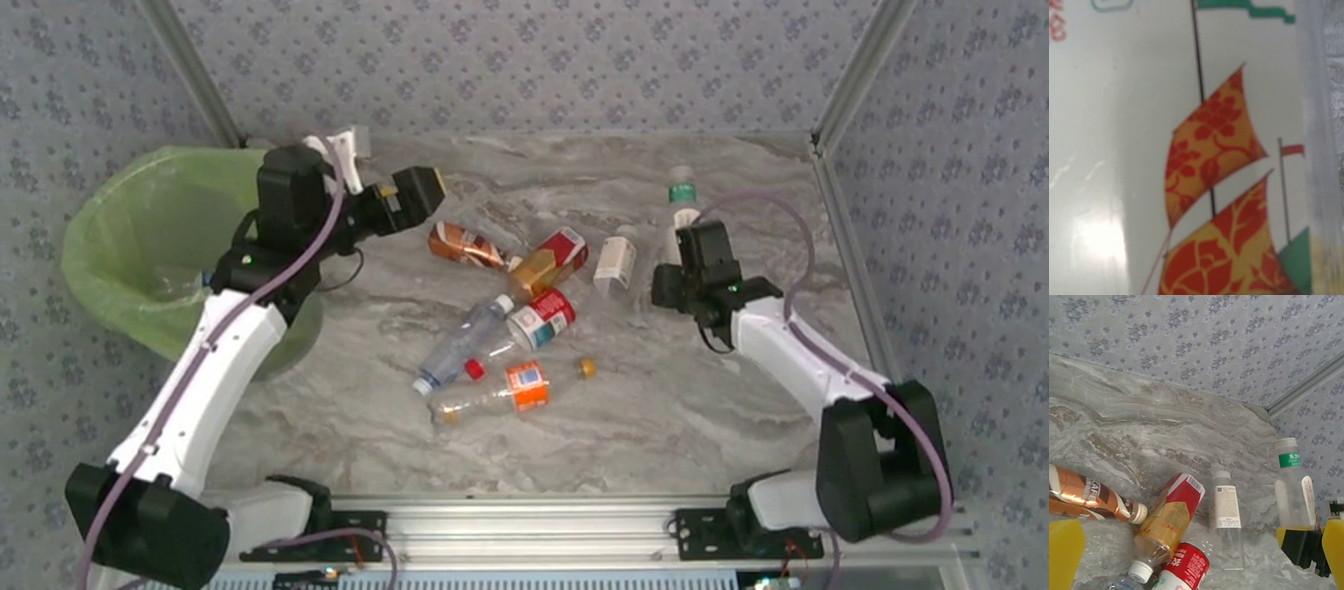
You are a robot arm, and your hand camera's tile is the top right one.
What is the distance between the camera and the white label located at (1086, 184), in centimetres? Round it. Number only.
5

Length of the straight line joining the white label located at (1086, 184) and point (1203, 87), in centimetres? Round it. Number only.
3

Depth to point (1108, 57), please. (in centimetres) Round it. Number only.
5

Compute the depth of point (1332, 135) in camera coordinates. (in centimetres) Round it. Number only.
19

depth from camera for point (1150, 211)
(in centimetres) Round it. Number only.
5

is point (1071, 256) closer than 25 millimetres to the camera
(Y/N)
N

